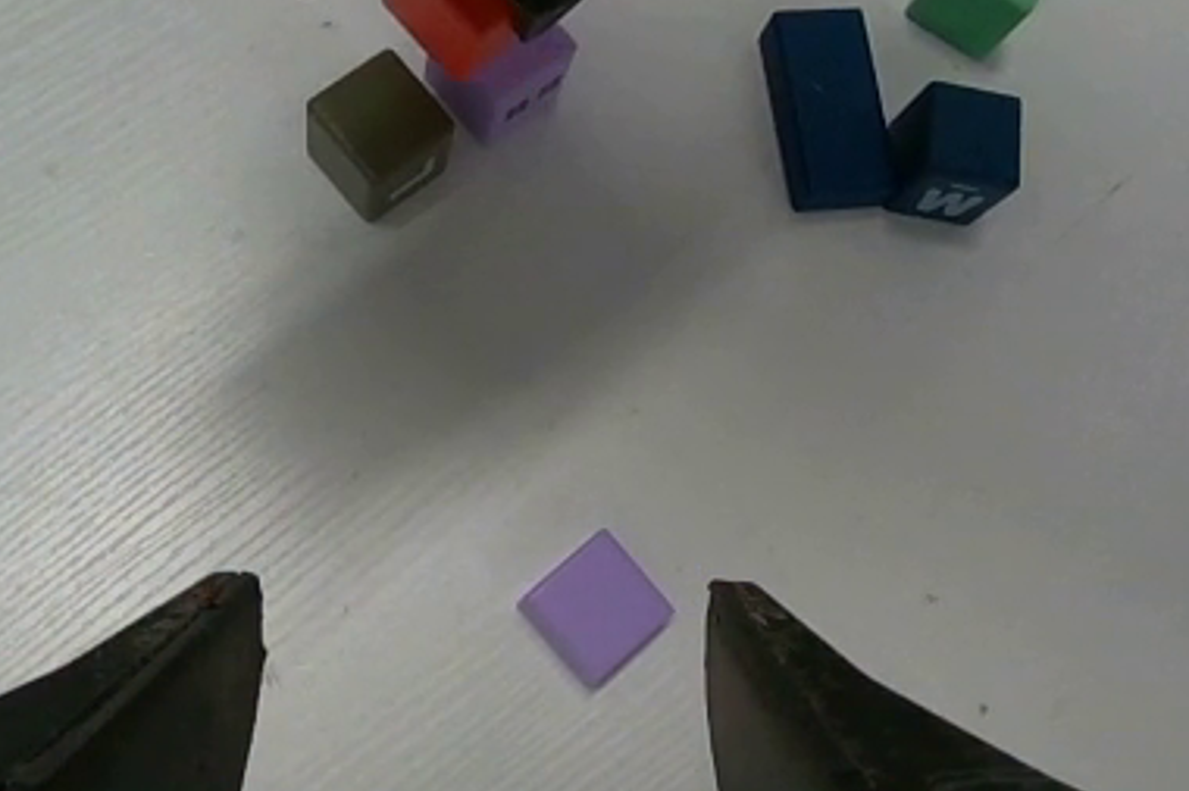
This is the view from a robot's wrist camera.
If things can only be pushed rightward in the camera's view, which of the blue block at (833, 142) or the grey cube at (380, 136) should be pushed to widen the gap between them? the blue block
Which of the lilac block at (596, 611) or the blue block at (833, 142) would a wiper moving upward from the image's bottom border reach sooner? the lilac block
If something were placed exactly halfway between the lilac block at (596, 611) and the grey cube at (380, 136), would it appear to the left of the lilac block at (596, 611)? yes
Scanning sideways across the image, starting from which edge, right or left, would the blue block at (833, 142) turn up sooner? right
